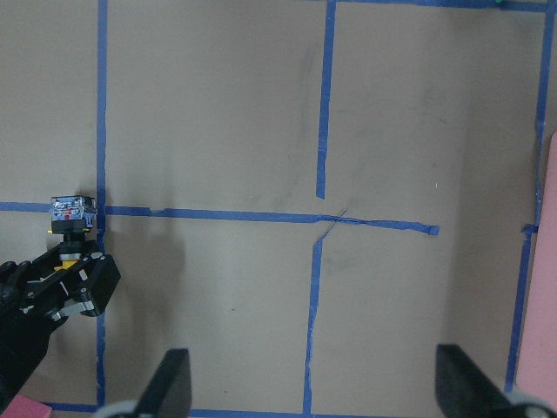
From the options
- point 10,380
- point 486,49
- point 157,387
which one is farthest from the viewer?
point 486,49

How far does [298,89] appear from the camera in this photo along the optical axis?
0.436m

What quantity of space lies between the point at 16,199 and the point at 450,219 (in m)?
0.485

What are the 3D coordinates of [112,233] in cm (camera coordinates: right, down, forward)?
(-18.7, 2.6, 45.3)

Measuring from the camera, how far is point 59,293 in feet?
1.191

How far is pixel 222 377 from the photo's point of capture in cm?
47.3

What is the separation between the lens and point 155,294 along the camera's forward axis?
46.1cm

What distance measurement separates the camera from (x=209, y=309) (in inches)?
18.26

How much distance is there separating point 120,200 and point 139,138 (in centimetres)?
7.3

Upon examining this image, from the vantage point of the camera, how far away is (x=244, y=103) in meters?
0.437

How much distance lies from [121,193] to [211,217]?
103 mm

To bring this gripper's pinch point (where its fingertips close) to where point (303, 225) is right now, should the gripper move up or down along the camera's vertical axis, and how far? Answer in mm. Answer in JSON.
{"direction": "up", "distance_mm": 40}

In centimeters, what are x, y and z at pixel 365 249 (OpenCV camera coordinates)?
(9.8, 4.4, 45.7)

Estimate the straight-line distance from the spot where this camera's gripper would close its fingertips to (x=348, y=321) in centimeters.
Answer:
32.2

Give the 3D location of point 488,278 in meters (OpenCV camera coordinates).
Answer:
(0.240, 0.078, 0.463)

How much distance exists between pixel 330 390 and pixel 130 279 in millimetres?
267

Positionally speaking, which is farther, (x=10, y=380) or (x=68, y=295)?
(x=68, y=295)

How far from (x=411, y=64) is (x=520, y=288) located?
28.4 cm

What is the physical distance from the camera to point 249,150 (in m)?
0.443

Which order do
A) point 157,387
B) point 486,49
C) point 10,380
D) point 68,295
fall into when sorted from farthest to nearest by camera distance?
point 486,49 → point 68,295 → point 10,380 → point 157,387

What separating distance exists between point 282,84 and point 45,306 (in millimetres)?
312

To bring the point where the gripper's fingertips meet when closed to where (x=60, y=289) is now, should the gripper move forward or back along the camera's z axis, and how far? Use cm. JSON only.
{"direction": "forward", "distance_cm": 20.5}

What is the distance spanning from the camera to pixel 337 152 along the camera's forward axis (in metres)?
0.445

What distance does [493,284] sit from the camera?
463 millimetres

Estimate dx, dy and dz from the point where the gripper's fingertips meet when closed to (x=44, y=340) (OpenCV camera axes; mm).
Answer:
(-210, 51, 179)

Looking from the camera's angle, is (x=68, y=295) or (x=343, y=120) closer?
(x=68, y=295)
